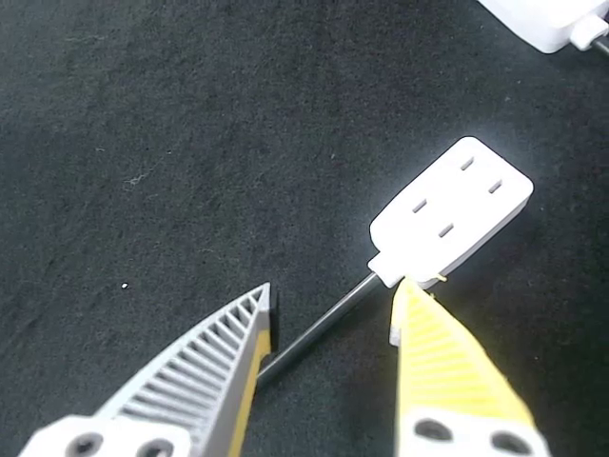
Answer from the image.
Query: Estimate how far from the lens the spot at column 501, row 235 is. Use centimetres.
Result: ~15.5 centimetres
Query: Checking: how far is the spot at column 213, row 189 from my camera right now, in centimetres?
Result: ~19.0 centimetres
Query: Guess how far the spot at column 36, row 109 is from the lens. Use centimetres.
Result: ~23.3 centimetres
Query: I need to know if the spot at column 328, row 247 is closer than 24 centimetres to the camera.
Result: yes
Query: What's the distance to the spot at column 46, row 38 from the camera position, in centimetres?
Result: ~25.1 centimetres
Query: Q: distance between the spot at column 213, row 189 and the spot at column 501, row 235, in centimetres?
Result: ~11.7 centimetres
